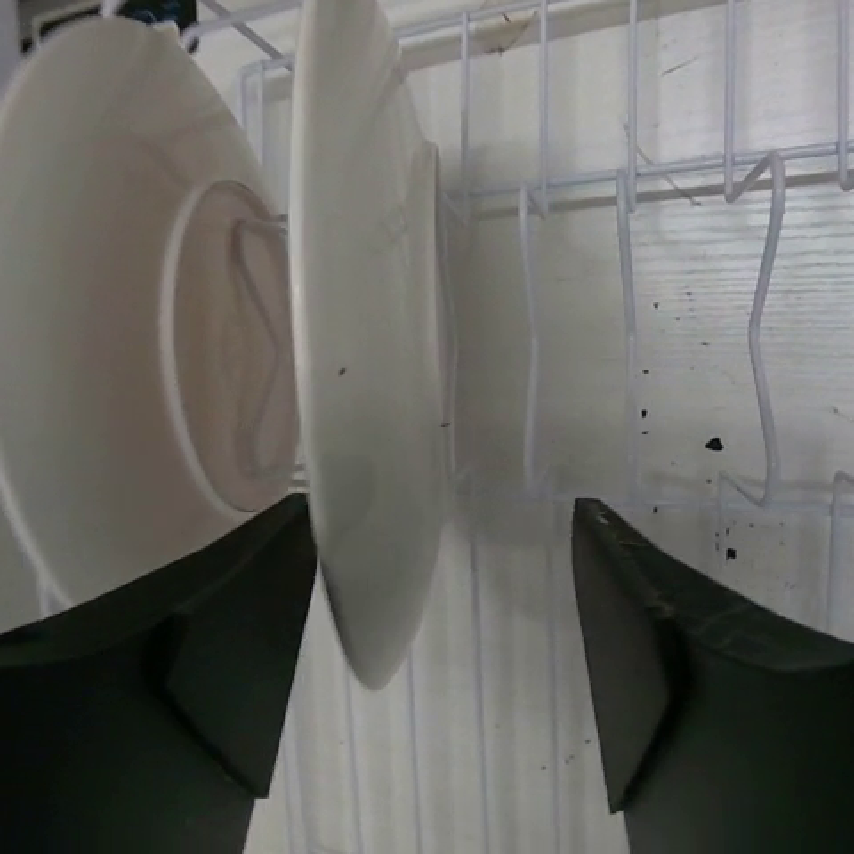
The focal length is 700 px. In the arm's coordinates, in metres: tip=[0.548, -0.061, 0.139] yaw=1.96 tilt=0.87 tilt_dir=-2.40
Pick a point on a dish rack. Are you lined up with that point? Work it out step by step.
Dish rack: at (778, 177)
Going straight down, the gripper lands at: (581, 452)
Offset right in the picture ≈ 0.066 m
Offset up in the picture ≈ 0.095 m
Picture right, in the arm's axes = (cos(yaw), sin(yaw)) = (cos(1.96), sin(1.96)) = (-0.379, 0.925)
Picture up, in the arm's axes = (-sin(yaw), cos(yaw)) = (-0.925, -0.379)
Move = offset right · picture right + offset up · picture up = 0.066 · (-0.379, 0.925) + 0.095 · (-0.925, -0.379) = (-0.113, 0.025) m
New position = tip + move = (0.548, -0.061) + (-0.113, 0.025) = (0.435, -0.036) m
Distance to move = √((-0.113)² + 0.025²) = 0.116 m
Lined up (within 0.02 m)? 0.116 ≥ 0.02, so no
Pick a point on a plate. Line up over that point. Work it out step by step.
Plate: at (363, 164)
Going straight down, the gripper lands at: (581, 452)
Offset right in the picture ≈ -0.011 m
Offset up in the picture ≈ 0.070 m
Picture right, in the arm's axes = (cos(yaw), sin(yaw)) = (cos(1.96), sin(1.96)) = (-0.379, 0.925)
Picture up, in the arm's axes = (-sin(yaw), cos(yaw)) = (-0.925, -0.379)
Move = offset right · picture right + offset up · picture up = -0.011 · (-0.379, 0.925) + 0.070 · (-0.925, -0.379) = (-0.061, -0.037) m
New position = tip + move = (0.548, -0.061) + (-0.061, -0.037) = (0.487, -0.098) m
Distance to move = √((-0.061)² + (-0.037)²) = 0.071 m
Already lined up (within 0.02 m)? 0.071 ≥ 0.02, so no
